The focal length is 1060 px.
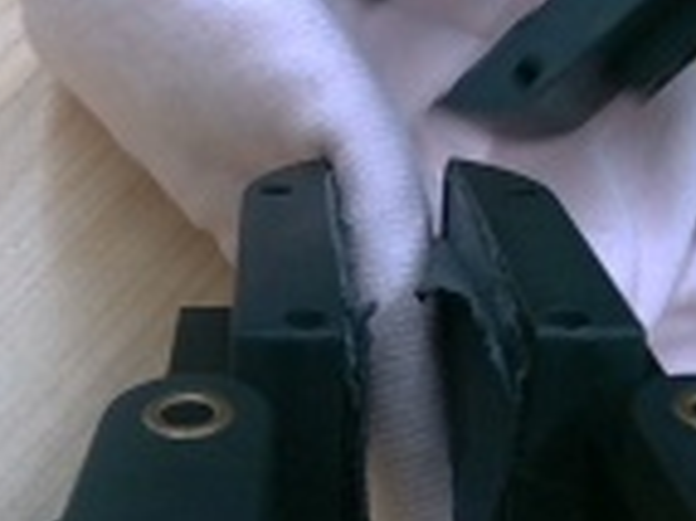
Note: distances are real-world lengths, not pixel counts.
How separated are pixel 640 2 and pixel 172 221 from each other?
69 mm

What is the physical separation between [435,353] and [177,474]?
36 millimetres

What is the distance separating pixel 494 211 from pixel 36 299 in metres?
0.07

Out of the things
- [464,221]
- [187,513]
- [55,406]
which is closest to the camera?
[187,513]

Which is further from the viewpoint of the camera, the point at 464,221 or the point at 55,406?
the point at 55,406

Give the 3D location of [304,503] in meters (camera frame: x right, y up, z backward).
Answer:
(-0.003, -0.017, -0.073)

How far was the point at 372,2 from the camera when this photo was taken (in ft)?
0.49

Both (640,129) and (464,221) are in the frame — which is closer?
(464,221)

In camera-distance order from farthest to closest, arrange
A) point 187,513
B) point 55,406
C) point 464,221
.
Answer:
point 55,406
point 464,221
point 187,513

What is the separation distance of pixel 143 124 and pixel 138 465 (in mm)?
55

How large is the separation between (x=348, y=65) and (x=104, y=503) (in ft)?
0.17

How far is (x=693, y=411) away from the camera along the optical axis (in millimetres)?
68

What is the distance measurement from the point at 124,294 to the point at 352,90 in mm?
57

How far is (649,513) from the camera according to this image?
6.4 centimetres

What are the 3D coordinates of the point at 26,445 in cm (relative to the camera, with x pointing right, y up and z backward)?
(-3.9, -2.2, -12.7)

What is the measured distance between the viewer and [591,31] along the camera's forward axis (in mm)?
113

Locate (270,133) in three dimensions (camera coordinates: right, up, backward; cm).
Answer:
(-0.7, 1.2, -9.8)

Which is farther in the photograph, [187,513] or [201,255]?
[201,255]

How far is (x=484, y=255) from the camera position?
0.280ft

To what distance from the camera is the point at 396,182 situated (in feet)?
0.31

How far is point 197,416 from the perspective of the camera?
0.225 ft

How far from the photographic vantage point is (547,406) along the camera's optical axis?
73 mm

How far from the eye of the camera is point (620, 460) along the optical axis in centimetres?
6.9
